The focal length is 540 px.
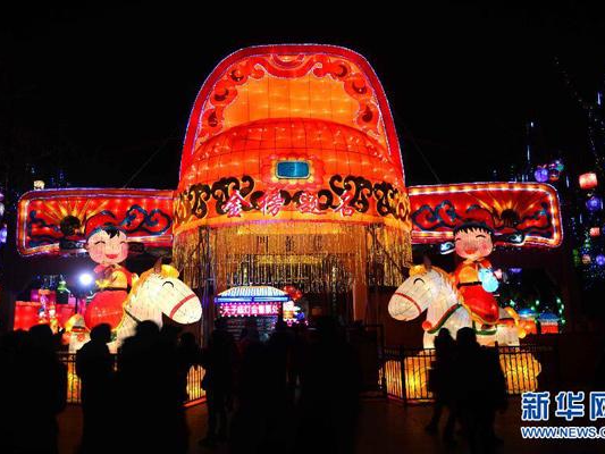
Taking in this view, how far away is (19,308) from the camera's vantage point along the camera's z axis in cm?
1938

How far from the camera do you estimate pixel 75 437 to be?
240 inches

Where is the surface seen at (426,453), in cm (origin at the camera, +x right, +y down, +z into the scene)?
(119, 217, 522)

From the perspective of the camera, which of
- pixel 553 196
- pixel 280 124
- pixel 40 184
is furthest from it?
pixel 40 184

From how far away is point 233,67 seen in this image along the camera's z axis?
903 cm

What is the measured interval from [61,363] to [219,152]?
4707 mm

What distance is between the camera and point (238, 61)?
354 inches

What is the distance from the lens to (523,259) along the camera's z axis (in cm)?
1175

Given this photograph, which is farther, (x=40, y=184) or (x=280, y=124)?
(x=40, y=184)

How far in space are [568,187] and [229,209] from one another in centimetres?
1953

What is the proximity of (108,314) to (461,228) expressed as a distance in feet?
19.3

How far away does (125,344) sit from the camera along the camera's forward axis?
138 inches

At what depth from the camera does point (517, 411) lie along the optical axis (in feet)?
24.0

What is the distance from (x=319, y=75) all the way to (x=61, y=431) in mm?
6365

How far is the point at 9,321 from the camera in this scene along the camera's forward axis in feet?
39.1

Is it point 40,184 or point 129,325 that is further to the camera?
point 40,184

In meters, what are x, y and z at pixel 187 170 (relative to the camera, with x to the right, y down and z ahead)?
(-1.76, -0.86, 8.34)

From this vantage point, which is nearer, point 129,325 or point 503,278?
point 129,325

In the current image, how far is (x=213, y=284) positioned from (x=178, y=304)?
10.6 feet

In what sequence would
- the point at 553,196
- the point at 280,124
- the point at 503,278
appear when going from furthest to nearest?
the point at 503,278 > the point at 553,196 > the point at 280,124

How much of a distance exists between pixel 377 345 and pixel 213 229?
339cm

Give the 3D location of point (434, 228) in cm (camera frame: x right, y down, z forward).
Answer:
(261, 3, 1080)

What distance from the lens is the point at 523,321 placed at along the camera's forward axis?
11877 millimetres
